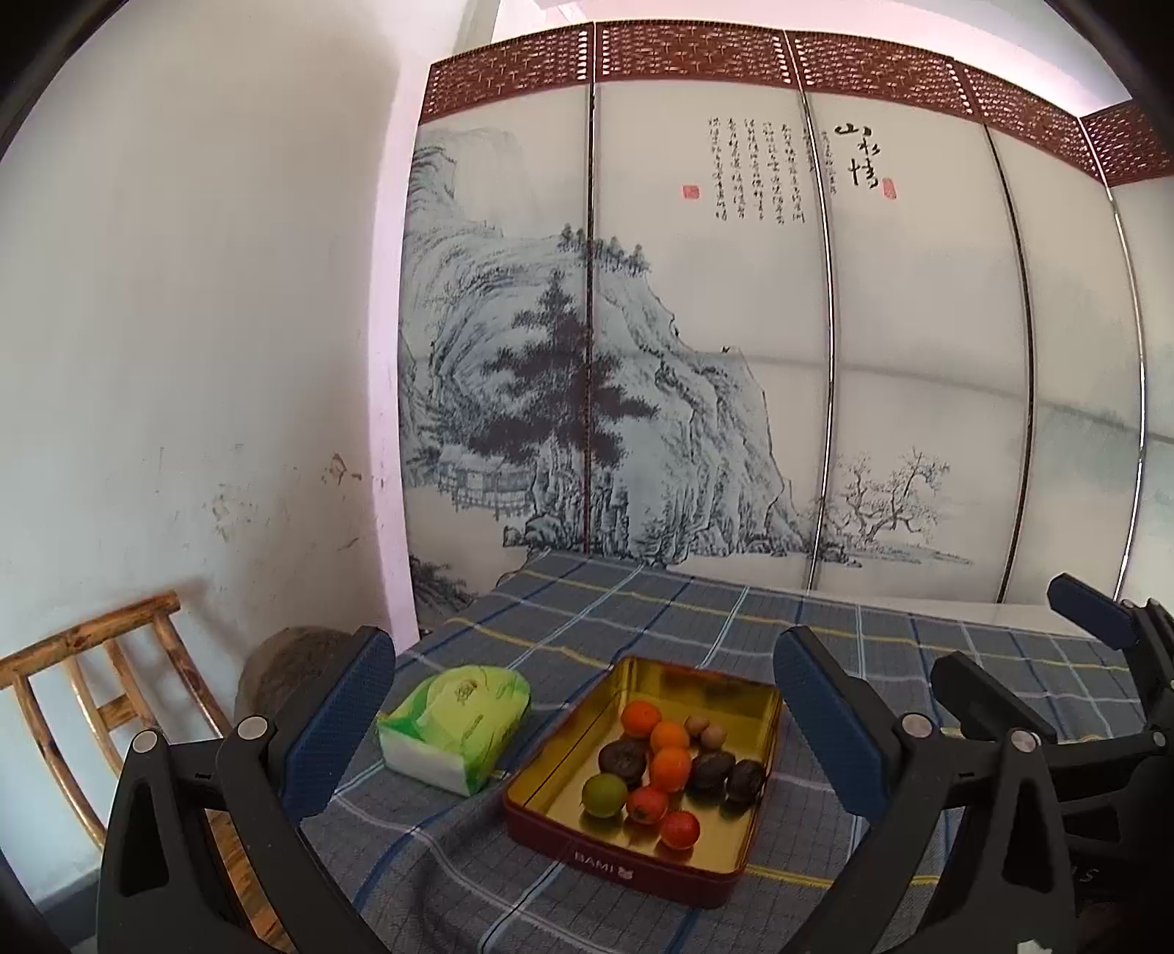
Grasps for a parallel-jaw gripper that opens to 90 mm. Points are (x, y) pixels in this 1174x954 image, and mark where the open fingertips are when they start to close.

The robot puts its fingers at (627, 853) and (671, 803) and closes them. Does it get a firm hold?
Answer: No

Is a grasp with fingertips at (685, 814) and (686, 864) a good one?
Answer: Yes

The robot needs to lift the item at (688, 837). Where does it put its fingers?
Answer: [[653, 865], [693, 812]]

